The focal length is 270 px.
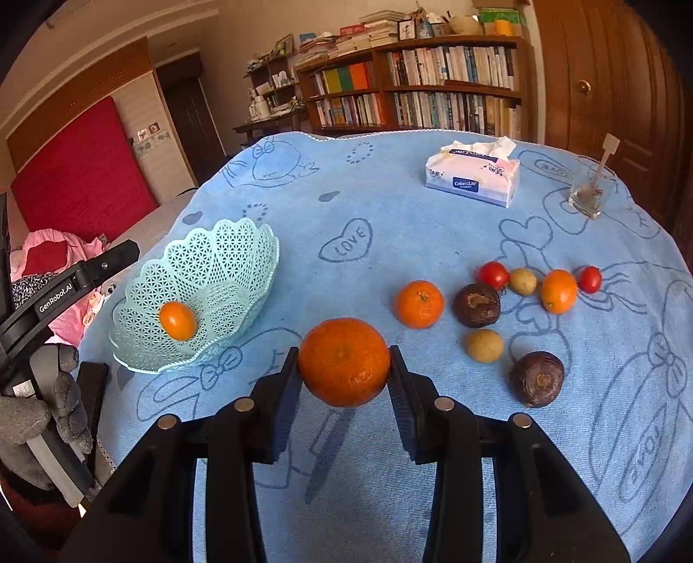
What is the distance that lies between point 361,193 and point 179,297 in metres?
0.30

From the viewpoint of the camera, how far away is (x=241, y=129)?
2.38 metres

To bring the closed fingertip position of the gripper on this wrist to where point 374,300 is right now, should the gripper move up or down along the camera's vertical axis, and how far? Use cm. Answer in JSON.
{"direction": "up", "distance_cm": 2.2}

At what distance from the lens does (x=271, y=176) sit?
463 mm

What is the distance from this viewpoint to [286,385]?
89 mm

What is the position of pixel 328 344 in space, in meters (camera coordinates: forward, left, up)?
(0.102, 0.006, -0.023)

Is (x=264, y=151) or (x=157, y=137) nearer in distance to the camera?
(x=264, y=151)

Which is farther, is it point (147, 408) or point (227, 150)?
point (227, 150)

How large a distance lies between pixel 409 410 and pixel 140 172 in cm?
383.5

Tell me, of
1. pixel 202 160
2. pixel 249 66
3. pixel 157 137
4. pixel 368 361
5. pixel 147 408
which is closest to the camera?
pixel 368 361

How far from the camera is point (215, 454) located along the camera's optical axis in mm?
53

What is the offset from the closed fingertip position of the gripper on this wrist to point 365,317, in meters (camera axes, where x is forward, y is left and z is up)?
(0.104, -0.018, 0.008)

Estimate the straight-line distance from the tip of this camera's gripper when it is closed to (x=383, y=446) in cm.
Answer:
7.9

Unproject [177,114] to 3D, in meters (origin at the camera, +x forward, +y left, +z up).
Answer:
(3.690, 3.291, 3.366)

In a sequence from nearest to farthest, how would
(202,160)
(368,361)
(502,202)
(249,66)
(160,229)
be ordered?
(368,361)
(502,202)
(160,229)
(249,66)
(202,160)

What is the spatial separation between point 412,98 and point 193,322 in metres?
1.52

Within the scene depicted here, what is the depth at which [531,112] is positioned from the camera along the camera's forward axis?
0.78 metres

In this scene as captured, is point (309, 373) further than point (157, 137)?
No

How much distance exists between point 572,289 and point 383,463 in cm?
20.6

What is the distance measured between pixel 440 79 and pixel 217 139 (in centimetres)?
527.3

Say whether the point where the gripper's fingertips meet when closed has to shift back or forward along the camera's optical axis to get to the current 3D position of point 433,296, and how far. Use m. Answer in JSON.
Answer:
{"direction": "forward", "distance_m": 0.070}

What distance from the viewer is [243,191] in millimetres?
426

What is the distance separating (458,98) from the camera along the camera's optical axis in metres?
0.99

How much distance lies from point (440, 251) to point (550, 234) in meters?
0.15

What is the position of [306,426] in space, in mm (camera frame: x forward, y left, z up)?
(172, 28, -102)

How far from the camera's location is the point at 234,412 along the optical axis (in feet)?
0.23

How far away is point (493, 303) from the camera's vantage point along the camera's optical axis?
0.19m
